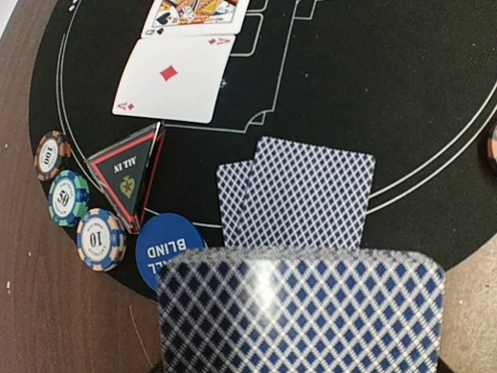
### how far sideways is the card seen at (172, 75) from the tool tip
I need it in cm. Just the number. Positive means right.
-8.6

### how far sideways is the blue disc seen at (169, 234) from the tool tip
I need it in cm. Just the number. Count right as positive.
-7.6

### By how much should the gripper move forward to bring its tips level with the blue disc seen at (169, 234)? I need it in cm. Just the number.
8.0

